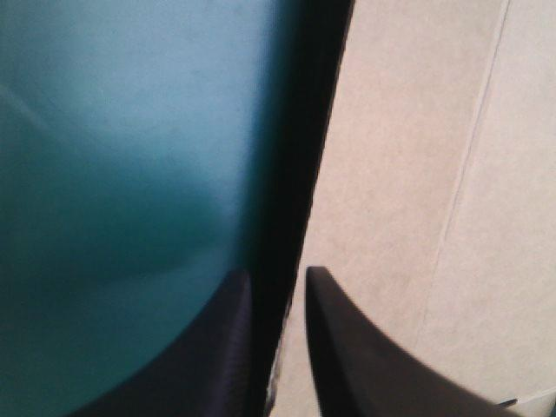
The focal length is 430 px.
**What's the depth of the surface at [332, 346] in this frame? Report lengths in cm. A rough figure will do.**
about 8 cm

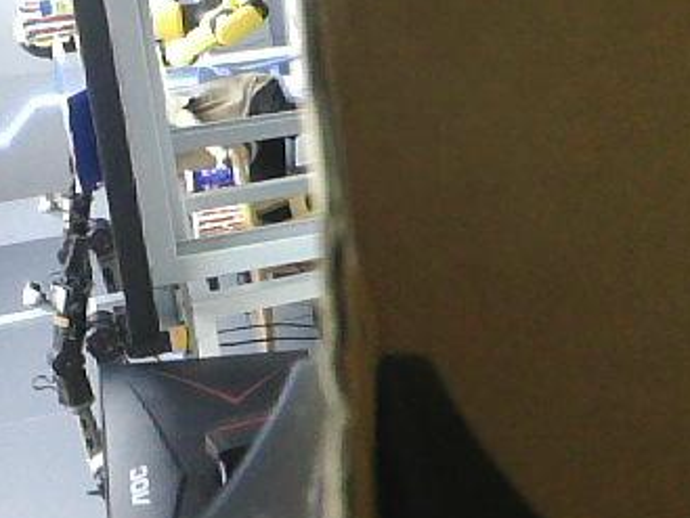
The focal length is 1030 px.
**What's the depth of the surface at [147, 491] in this frame? Report lengths in cm. A rough figure will do.**
about 178 cm

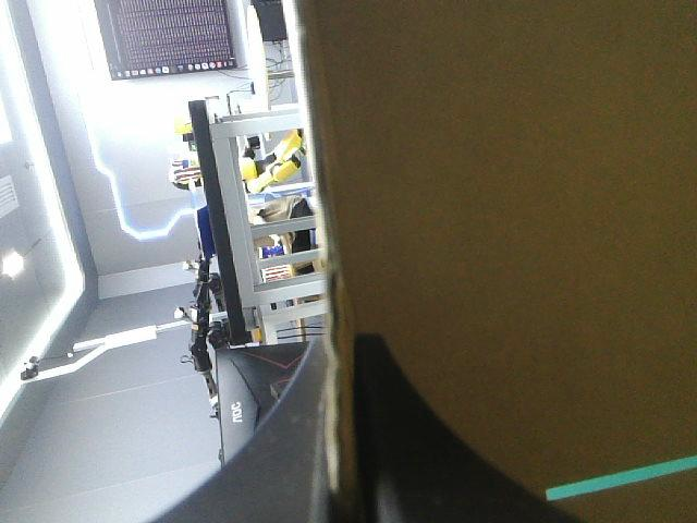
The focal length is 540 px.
**What's the depth of the surface at [233, 357] in this frame? Report lengths in cm. A rough figure will do.**
about 197 cm

